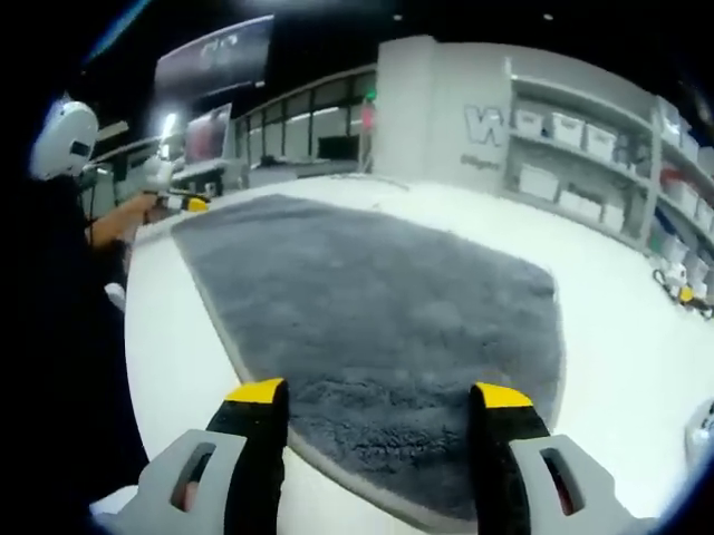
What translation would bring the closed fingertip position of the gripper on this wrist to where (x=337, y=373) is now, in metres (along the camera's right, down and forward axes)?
(-0.032, 0.003, 0.007)

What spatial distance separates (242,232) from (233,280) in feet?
0.546

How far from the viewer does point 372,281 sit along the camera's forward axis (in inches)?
8.93

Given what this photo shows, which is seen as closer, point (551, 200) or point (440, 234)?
point (440, 234)

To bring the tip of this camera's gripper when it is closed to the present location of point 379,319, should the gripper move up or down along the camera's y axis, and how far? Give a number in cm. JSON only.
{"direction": "up", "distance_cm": 2.4}

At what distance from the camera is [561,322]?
17.7 cm

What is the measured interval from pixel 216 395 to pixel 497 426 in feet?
0.493

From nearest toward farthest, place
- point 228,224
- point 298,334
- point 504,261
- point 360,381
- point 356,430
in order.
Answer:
point 356,430 → point 360,381 → point 298,334 → point 504,261 → point 228,224

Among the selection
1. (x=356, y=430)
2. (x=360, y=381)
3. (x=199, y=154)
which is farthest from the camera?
(x=199, y=154)

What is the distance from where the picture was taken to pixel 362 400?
11.8 cm

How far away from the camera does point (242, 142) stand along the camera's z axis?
4749mm

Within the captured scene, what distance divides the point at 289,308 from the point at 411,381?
0.374 ft

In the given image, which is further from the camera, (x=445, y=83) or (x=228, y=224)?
(x=445, y=83)

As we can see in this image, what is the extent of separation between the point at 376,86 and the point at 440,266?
3.234 m

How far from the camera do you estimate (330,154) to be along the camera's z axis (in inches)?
146.13

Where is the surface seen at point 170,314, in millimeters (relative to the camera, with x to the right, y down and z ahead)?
(-195, 36, 167)

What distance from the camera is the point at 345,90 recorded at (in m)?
3.292

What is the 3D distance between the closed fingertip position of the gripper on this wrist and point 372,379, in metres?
0.012

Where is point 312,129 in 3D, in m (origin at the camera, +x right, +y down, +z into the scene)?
(-1.190, -3.020, 4.047)

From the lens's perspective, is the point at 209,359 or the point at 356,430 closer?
the point at 356,430

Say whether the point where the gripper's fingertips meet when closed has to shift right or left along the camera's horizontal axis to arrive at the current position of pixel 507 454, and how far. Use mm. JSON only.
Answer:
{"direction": "right", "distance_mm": 32}

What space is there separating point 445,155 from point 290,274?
282.8cm

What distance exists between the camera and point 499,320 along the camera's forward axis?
0.572 feet

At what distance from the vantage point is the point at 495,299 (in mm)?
201

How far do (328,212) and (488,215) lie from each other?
1.295 ft

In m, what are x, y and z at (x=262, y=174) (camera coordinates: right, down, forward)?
(-1.338, -1.278, 2.506)

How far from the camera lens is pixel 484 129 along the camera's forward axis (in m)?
2.057
